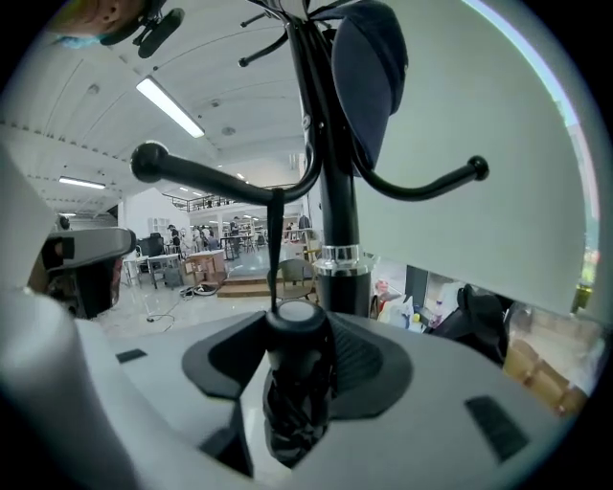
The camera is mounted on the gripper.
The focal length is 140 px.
[request] Depth comparison between the spot at pixel (x=389, y=252) and the spot at pixel (x=361, y=145): which is farther?
[reply] spot at pixel (x=389, y=252)
[request] Depth-wise, which is further back, the spot at pixel (x=298, y=256) or the spot at pixel (x=270, y=245)?
[reply] spot at pixel (x=298, y=256)
[request] Camera distance of the coat stand at (x=338, y=215)? Use cm. Leave out the unit.
[reply] 12
